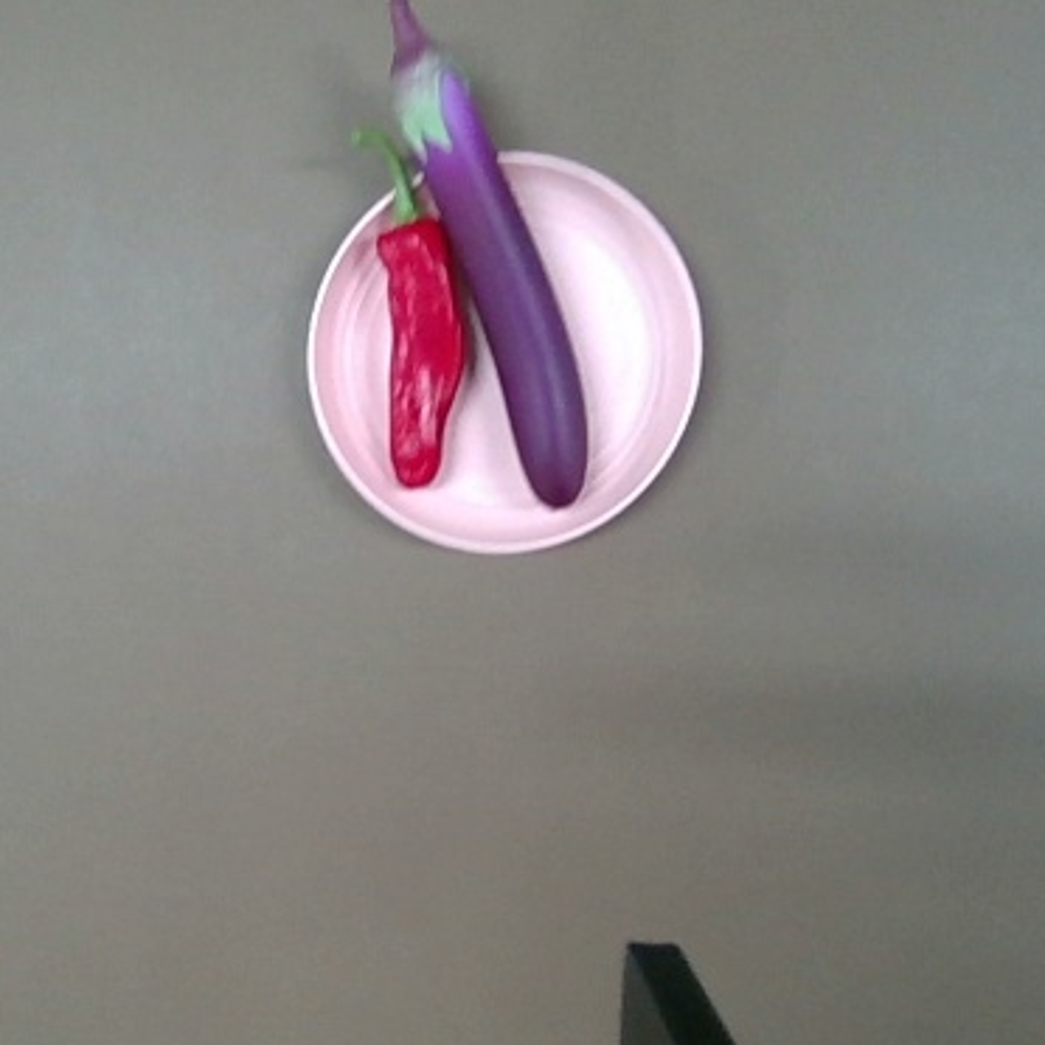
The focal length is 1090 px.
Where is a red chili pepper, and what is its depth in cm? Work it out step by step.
Pixel: (428, 363)
Opposite edges: (401, 154), (437, 472)
Size in the image = √((437 - 401)² + (472 - 154)²) = 320 px
Physical size ≈ 15.8 cm
Depth = focal length · physical size / size in the image = 1090 · 15.8 / 320 = 53.8 cm
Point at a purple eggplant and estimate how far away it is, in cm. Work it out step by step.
Pixel: (439, 119)
Opposite edges: (459, 257), (528, 233)
Size in the image = √((528 - 459)² + (257 - 233)²) = 73 px
Physical size ≈ 3.4 cm
Depth = focal length · physical size / size in the image = 1090 · 3.4 / 73 = 50.8 cm
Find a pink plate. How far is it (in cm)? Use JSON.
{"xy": [616, 265], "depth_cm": 55.3}
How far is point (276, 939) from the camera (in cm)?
63.5
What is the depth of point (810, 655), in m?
0.579
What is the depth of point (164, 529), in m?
0.609
